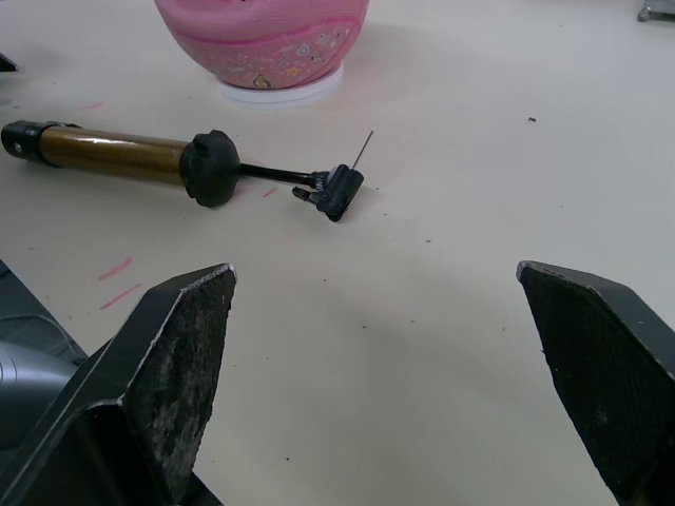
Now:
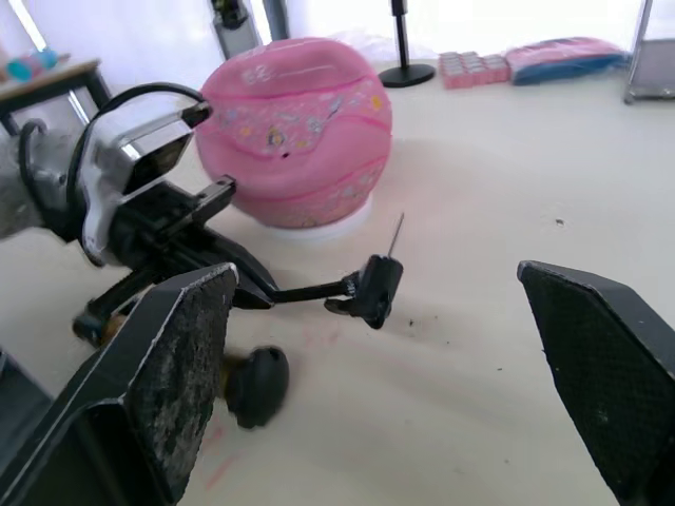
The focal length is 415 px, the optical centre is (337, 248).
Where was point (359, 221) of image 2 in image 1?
[315, 93]
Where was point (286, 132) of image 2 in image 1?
out of view
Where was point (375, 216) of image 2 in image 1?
[335, 90]
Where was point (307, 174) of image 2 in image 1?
[257, 15]
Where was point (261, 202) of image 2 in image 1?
[204, 45]
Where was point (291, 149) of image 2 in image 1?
out of view
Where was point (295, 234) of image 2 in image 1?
[244, 96]
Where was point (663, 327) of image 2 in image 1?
on the gripper
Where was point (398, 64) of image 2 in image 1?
out of view
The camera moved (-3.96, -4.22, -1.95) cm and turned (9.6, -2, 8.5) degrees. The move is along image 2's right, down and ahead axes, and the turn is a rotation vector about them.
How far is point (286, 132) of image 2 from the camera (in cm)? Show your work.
Match in image 1: out of view, so can't triangulate
Depth: about 36.2 cm
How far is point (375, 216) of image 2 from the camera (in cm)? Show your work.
Match in image 1: (335, 90)
Lens distortion: small
Corrected for the turn = (335, 90) rotated by (-9.6, 2, -8.5) degrees = (332, 166)
Parallax in y = 166 - 216 = -50 px
Pixels from centre = 166 - 248 = -82 px
Depth = (focal length * move down - pixels from centre * move ahead) / parallax = (415 * (-4.22) - (-82) * (-1.95)) / (-50) = (-1751.3 - 159.9) / (-50) = -1911.2 / (-50) = 38.2 cm
